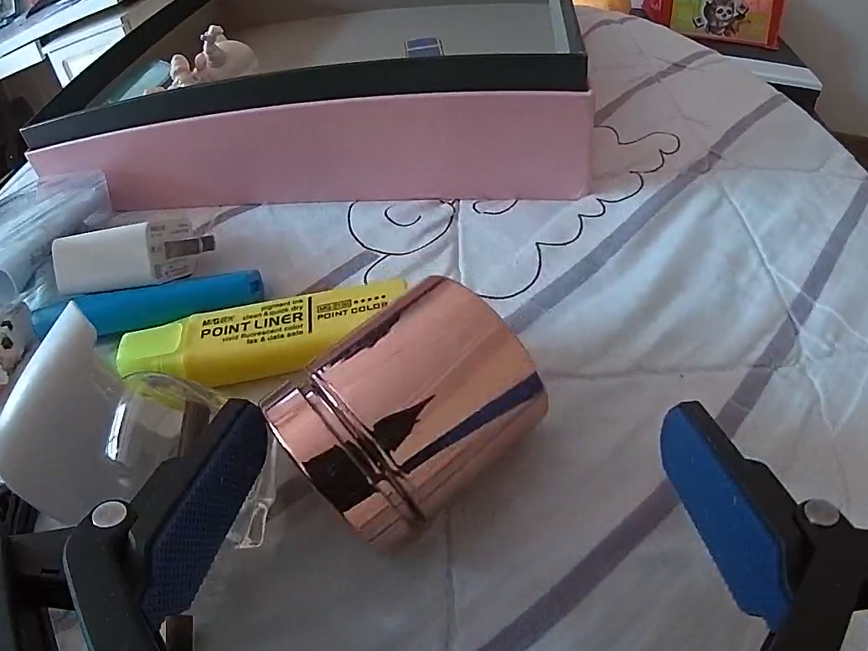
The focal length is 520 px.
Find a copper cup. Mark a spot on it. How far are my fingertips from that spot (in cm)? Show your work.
Where the fingertips would meet: at (463, 409), depth: about 12.9 cm
Copper cup: at (392, 420), depth: about 9.6 cm
Ahead = object depth - fingertip depth = 9.6 - 12.9 = -3.3 cm
Right of the fingertips: about -1.4 cm
Down from the fingertips: about -0.7 cm
Distance = sqrt(ahead^2 + right^2 + down^2) = sqrt((-3.3)^2 + (-1.4)^2 + (-0.7)^2) = 3.7 cm
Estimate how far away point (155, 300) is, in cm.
15.5
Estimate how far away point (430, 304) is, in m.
0.11
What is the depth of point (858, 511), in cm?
9.6
